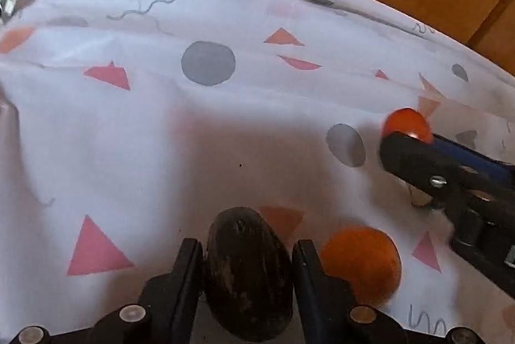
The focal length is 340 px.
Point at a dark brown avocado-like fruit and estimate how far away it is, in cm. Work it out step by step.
Position in the image: (241, 235)
Edge pixels: (204, 274), (291, 274)
Apparent size = 291 − 204 = 87 px
True size ≈ 2.8 cm
Depth = focal length × true size / apparent size = 340 × 2.8 / 87 = 10.9 cm
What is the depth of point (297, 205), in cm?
17.3
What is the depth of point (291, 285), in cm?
10.1
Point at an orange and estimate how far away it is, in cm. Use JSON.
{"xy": [361, 256], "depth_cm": 13.1}
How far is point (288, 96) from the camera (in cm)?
21.2
